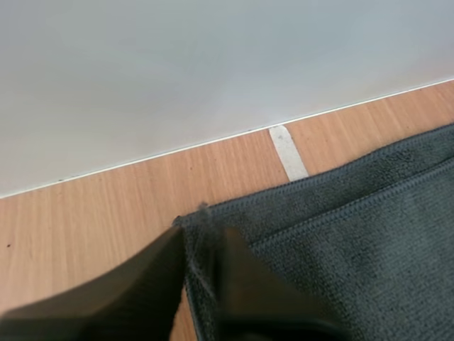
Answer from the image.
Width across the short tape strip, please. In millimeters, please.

11

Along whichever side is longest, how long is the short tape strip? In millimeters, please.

34

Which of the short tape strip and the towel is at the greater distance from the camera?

short tape strip

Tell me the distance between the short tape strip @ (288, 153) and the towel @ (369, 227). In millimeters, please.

57

